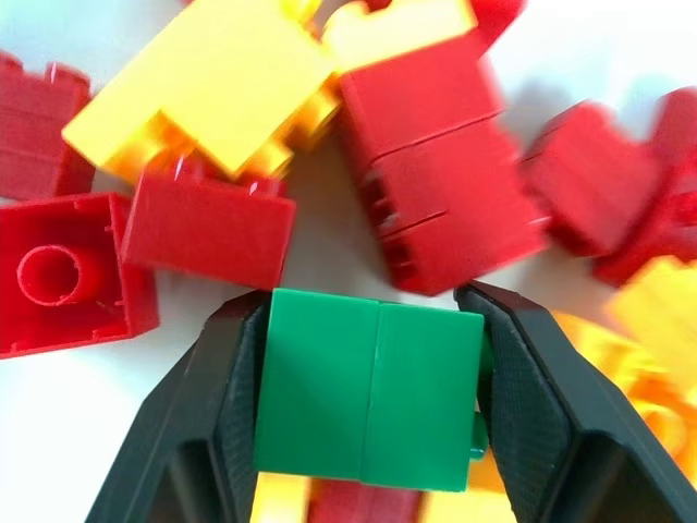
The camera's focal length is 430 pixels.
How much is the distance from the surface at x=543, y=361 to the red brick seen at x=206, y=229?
2.5 in.

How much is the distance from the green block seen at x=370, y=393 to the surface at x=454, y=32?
3.0 in.

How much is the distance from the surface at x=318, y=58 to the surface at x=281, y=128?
0.6 in.

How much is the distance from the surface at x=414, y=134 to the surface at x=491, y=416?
2.3 in.

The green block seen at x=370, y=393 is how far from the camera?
3.1 in.

